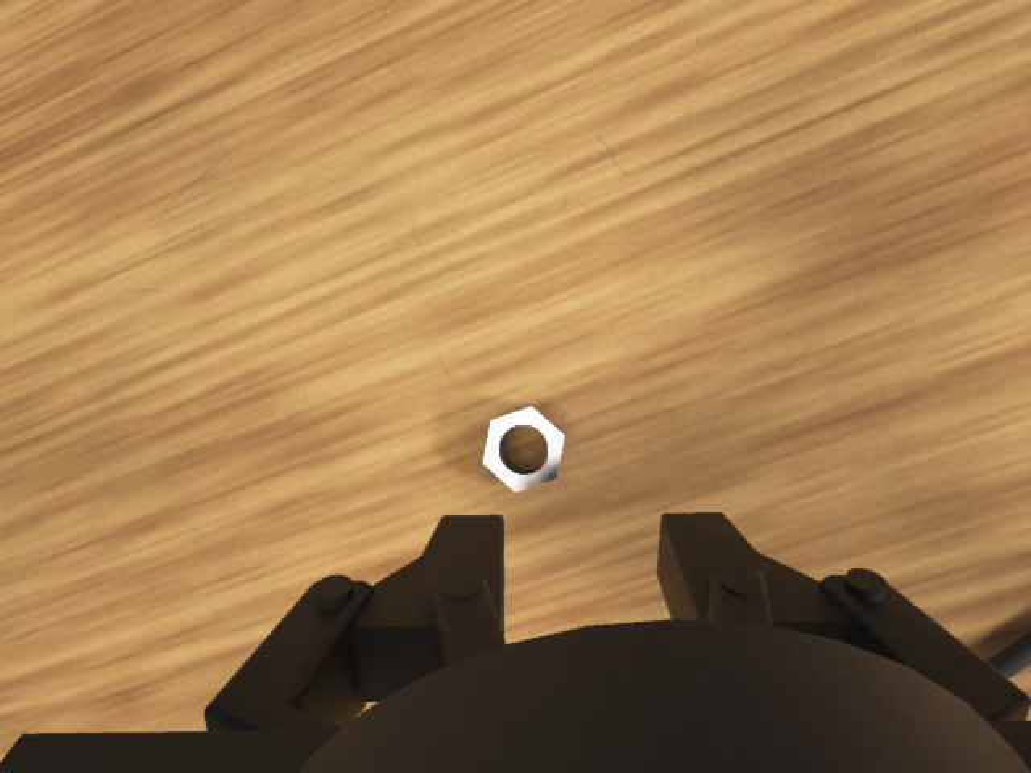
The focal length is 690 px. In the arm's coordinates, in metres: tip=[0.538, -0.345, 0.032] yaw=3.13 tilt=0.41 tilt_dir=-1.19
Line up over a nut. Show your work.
Nut: pixel (503, 461)
Where the gripper would land: (596, 494)
Error right in the picture ≈ -0.020 m
Error up in the picture ≈ 0.008 m
Picture right, in the arm's axes = (cos(yaw), sin(yaw)) = (cos(3.13), sin(3.13)) = (-1.000, 0.012)
Picture up, in the arm's axes = (-sin(yaw), cos(yaw)) = (-0.012, -1.000)
Move = error right × picture right + error up × picture up = -0.020 × (-1.000, 0.012) + 0.008 × (-0.012, -1.000) = (0.020, -0.008) m
Goal = tip + move = (0.538, -0.345) + (0.020, -0.008) = (0.558, -0.353) m
Distance to move = √(0.020² + (-0.008)²) = 0.022 m
Lined up to begin with (within 0.02 m)? 0.022 ≥ 0.02, so no
